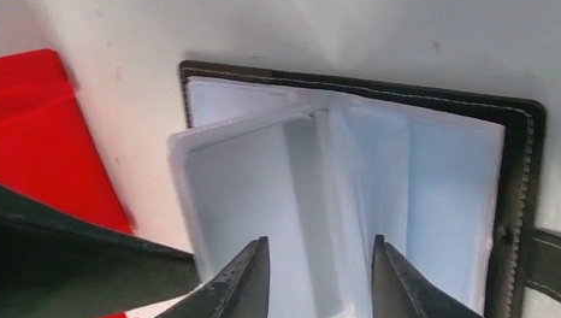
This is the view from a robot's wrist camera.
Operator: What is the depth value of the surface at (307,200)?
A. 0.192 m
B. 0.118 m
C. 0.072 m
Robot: A
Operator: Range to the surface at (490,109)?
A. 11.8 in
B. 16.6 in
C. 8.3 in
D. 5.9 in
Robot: D
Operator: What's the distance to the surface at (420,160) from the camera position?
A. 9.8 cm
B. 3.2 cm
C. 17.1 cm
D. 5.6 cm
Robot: C
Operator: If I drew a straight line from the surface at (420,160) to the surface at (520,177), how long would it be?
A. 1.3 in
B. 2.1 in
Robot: A
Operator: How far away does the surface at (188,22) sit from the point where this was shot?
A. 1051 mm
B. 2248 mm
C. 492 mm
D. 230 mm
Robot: D
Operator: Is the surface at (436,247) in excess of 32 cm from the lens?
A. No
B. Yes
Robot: A
